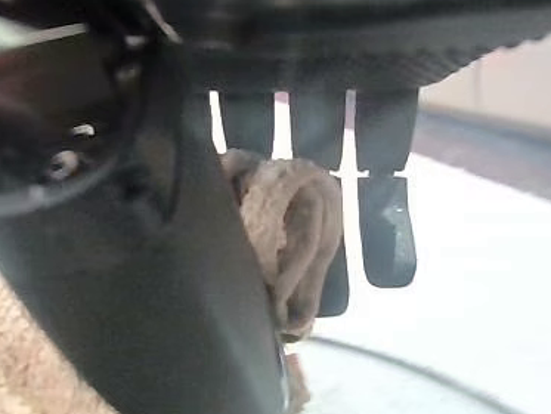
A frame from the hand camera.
distance from camera to the spot at pixel column 229, row 399?
0.082 m, roughly.
which one closer to camera, the spot at pixel column 173, row 14 or the spot at pixel column 272, row 377?
The spot at pixel column 173, row 14 is nearer the lens.
camera distance: the spot at pixel column 127, row 145 less than the spot at pixel column 120, row 407? Reply YES or NO.
YES
How much distance separates the camera from the spot at pixel column 240, row 315?
Depth: 0.076 m.
Measure how far the spot at pixel column 240, row 315 and the spot at pixel column 120, row 407 are from each other.
0.027 m
What distance separates the spot at pixel column 173, row 399 from the camera?
Its depth is about 0.078 m.
